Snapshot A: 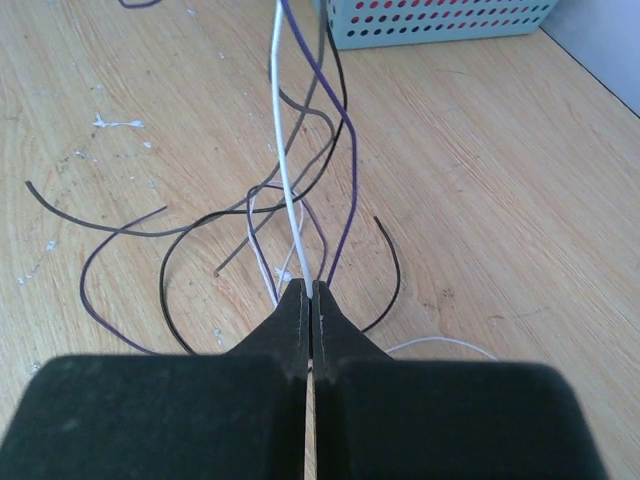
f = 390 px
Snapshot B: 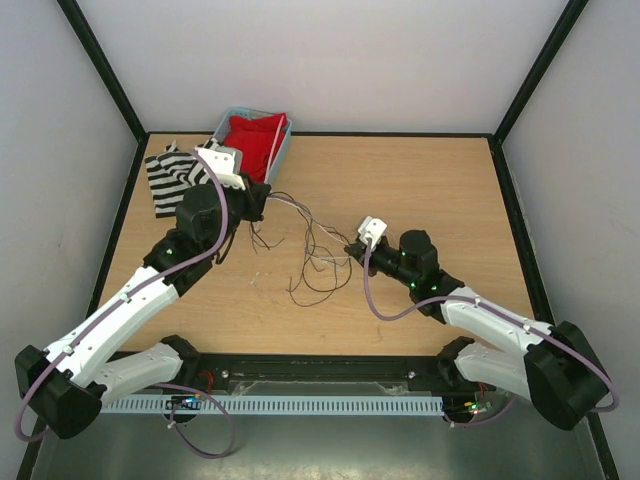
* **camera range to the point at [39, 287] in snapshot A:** 26 centimeters.
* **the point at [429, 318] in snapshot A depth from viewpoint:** 30 centimeters.
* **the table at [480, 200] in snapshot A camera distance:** 36 centimeters.
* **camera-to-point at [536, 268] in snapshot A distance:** 34 centimeters.
